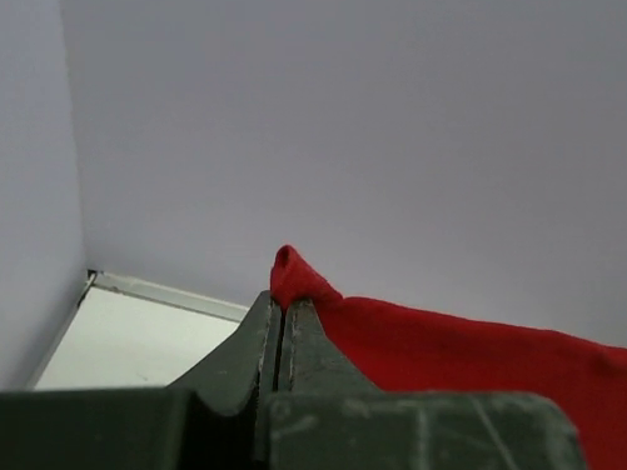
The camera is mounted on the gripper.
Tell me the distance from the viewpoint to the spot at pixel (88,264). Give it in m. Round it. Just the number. 0.81
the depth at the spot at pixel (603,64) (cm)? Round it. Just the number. 51
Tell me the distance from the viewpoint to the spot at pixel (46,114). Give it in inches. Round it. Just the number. 22
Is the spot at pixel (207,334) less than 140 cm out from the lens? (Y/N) Y
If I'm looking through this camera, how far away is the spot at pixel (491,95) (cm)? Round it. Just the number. 54
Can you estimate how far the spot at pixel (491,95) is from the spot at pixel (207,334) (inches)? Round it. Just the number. 21
